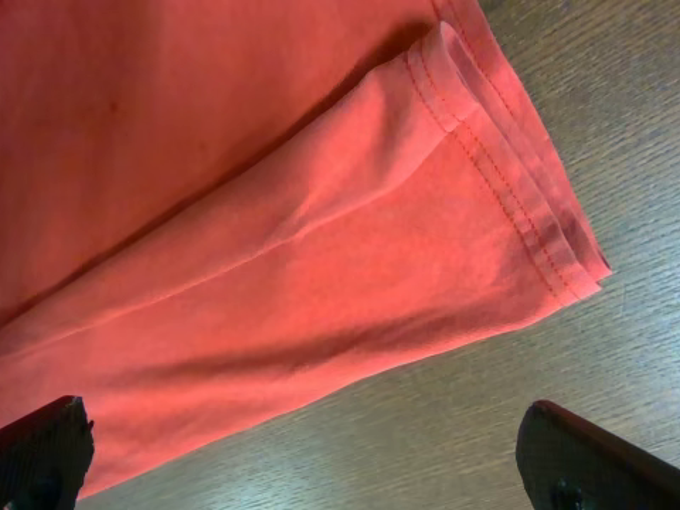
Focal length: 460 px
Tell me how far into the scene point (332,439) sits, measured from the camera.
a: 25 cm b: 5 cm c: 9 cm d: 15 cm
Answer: a
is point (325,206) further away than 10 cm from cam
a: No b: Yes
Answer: b
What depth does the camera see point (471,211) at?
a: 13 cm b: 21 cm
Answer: b
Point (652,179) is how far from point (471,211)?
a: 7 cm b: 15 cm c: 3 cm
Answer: a
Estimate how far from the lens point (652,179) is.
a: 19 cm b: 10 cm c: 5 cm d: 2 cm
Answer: a
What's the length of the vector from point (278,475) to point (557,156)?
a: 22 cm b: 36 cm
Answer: a
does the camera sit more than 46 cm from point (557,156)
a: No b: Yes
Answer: a
